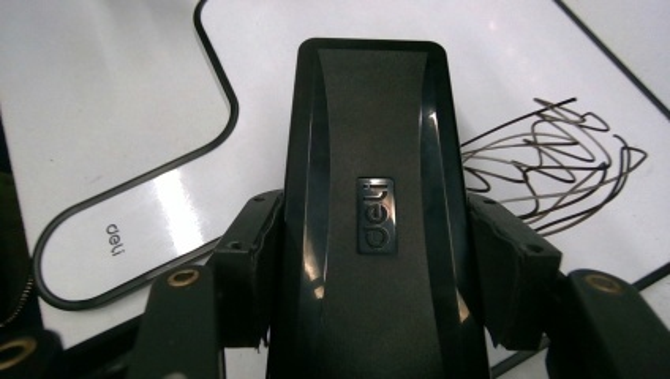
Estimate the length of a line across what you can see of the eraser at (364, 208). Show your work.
True size ~ 4.0 cm
Endpoints: (286, 208), (465, 208)
Size in pixels = 465 - 286 = 179 px
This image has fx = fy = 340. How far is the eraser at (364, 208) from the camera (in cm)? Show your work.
Distance = focal length * true size / size in pixels = 340 * 4.0 / 179 = 7.6 cm
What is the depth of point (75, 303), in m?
0.123
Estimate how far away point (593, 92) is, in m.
0.147
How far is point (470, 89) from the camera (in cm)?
15.0
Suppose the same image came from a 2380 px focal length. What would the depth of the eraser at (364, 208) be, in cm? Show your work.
Distance = focal length * true size / size in pixels = 2380 * 4.0 / 179 = 53.2 cm
